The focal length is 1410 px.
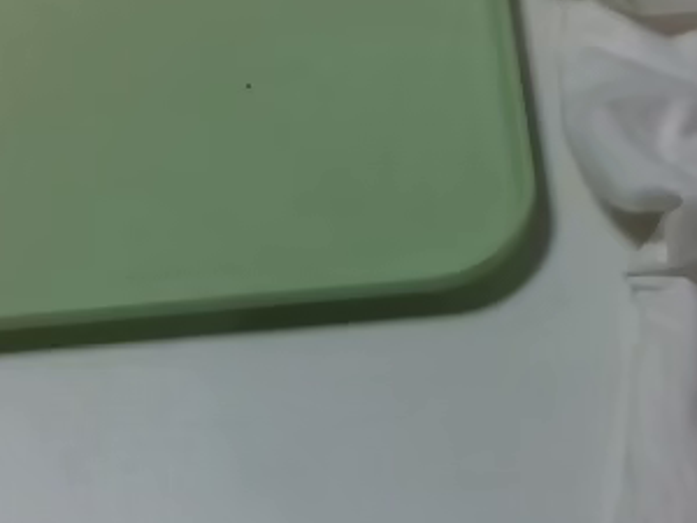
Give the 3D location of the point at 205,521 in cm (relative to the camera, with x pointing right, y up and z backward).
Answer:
(-3.8, -7.0, -37.7)

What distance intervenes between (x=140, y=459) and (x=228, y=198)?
0.088 metres

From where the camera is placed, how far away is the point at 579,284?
0.405 metres

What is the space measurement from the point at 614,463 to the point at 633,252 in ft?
0.220

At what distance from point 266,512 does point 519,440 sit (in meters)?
0.071

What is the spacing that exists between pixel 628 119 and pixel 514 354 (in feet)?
0.274

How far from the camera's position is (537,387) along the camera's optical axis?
389mm

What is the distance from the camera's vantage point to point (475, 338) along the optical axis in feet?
1.310

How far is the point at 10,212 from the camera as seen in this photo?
43.6 centimetres

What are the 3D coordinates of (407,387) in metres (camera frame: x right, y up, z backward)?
(0.017, -0.035, -0.393)

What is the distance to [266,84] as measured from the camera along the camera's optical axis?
0.455m

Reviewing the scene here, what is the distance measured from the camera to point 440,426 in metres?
0.386

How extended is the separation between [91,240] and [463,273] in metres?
0.114

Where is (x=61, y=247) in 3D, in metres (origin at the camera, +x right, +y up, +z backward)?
(-0.087, 0.004, -0.427)

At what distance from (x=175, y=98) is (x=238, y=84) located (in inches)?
0.81

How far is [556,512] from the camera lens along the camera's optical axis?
1.211ft

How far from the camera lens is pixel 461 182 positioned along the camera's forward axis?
0.426 meters

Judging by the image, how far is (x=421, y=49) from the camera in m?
0.456
